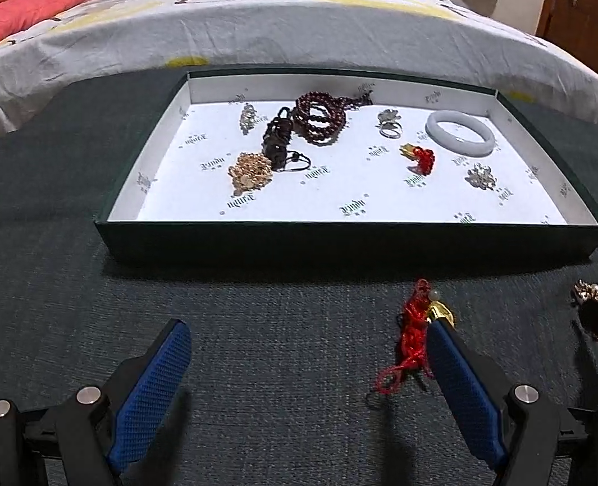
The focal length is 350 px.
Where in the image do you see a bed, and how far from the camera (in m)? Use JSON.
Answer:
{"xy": [281, 17], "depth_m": 0.438}

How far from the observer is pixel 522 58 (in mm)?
430

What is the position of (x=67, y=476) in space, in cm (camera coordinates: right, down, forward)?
(-4.5, 4.6, 4.4)

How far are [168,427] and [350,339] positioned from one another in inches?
3.63

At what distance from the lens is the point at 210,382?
141mm

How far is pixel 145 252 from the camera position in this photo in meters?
0.171

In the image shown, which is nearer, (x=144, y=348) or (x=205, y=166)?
(x=144, y=348)

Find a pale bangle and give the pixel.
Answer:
(459,133)

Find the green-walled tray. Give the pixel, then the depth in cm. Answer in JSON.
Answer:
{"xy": [354, 242], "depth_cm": 16.7}

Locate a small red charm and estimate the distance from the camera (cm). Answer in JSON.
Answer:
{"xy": [421, 157], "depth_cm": 23.7}

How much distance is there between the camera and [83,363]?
0.140 meters

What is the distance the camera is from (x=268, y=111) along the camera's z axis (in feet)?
0.981

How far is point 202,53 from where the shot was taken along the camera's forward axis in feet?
1.523

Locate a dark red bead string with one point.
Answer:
(323, 121)

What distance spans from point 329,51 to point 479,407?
507mm

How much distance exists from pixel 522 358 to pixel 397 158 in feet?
0.565

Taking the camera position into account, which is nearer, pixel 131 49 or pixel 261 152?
pixel 261 152

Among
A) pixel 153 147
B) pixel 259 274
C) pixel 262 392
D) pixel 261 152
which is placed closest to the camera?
pixel 262 392

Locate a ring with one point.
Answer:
(391, 124)

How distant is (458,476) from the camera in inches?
4.37

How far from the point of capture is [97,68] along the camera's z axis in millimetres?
470

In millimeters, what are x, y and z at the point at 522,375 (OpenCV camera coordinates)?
(113, 68, 140)

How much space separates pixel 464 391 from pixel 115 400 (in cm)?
9.1
